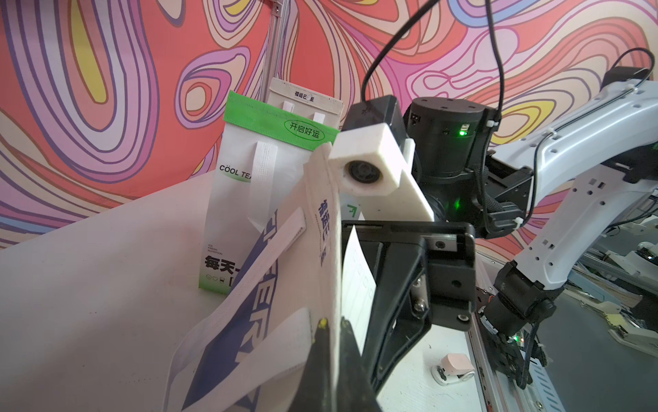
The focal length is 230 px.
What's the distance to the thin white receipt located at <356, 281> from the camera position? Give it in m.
About 0.117 metres
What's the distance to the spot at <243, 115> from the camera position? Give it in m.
About 0.279 metres
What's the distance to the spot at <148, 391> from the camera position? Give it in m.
About 0.247 metres
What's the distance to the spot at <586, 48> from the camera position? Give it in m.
About 0.515 metres
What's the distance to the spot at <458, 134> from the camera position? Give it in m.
About 0.191 metres
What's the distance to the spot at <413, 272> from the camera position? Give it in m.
About 0.137 metres
